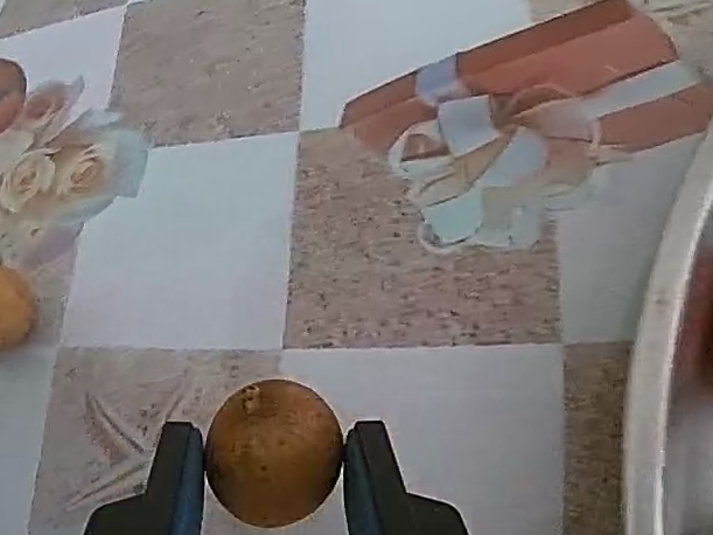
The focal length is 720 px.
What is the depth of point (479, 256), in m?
0.166
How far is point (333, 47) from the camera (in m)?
0.204
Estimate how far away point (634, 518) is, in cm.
10.4
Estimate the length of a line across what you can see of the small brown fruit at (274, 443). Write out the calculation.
Real size ≈ 2.7 cm
Opposite edges: (274, 379), (274, 528)
Size in the image = 528 - 379 = 149 px
